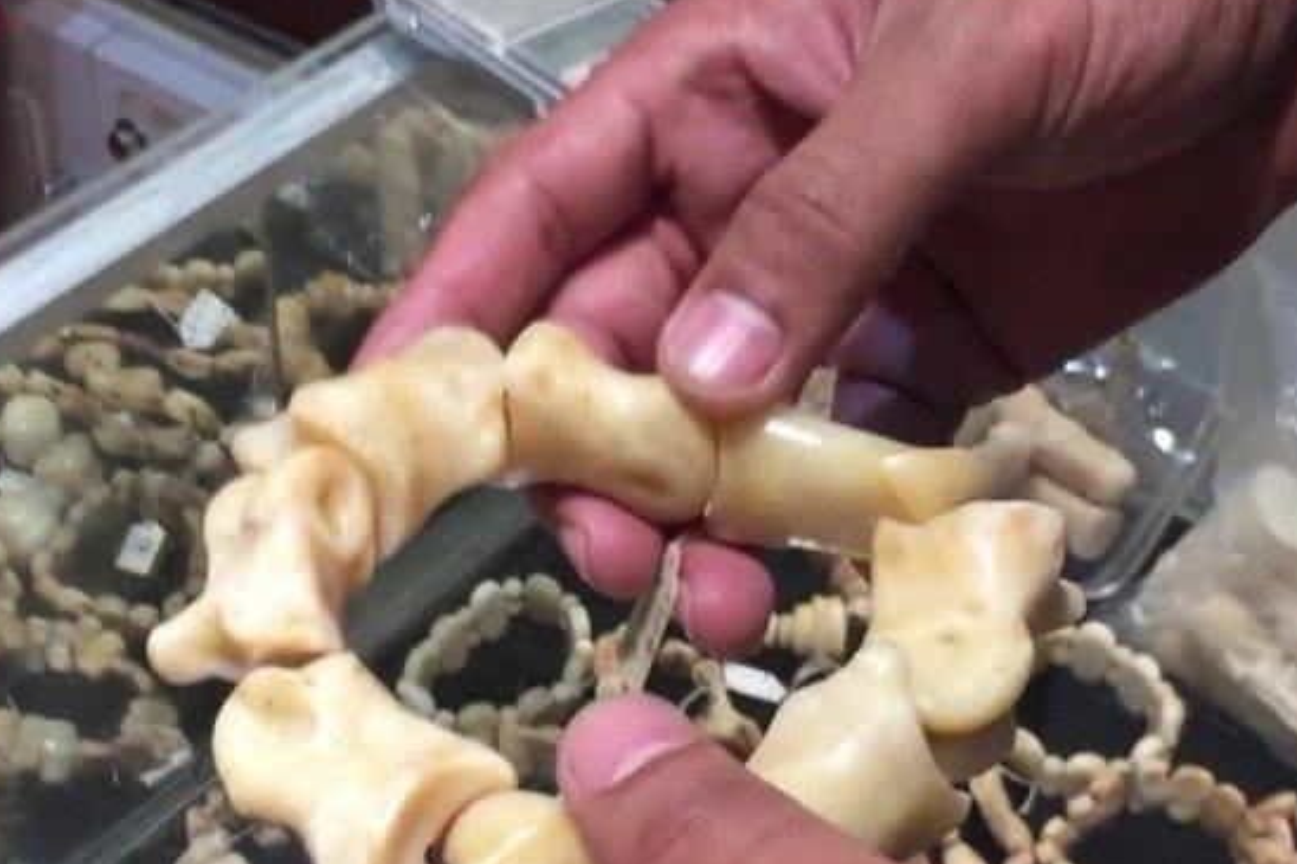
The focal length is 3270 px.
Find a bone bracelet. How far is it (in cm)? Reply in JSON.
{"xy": [663, 474], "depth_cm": 45.3}
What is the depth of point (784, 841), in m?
0.36
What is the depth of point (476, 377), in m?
0.45
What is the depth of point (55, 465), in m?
0.52
